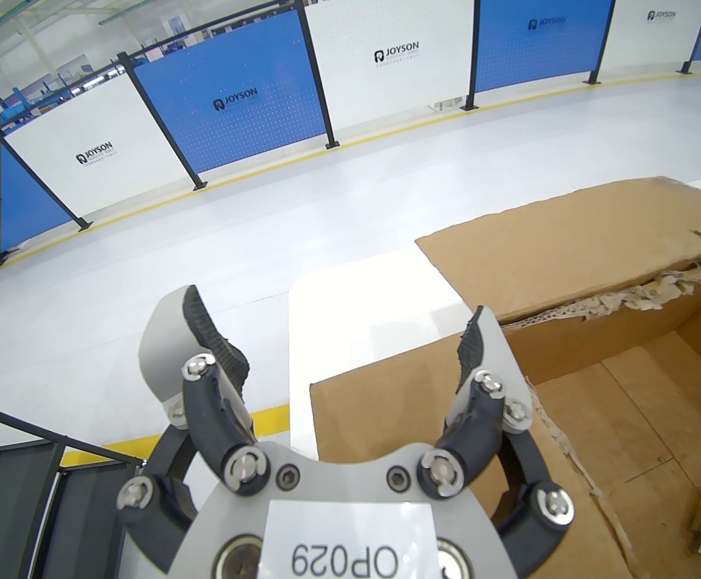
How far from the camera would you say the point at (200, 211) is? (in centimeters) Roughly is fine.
218 cm
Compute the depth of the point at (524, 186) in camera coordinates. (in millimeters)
1554 mm
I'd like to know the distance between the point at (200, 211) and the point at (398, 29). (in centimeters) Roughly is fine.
221 cm
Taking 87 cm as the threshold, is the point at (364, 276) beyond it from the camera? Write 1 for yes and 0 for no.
0
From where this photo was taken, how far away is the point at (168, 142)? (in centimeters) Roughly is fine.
226 cm
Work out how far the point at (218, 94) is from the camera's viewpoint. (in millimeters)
2088 mm
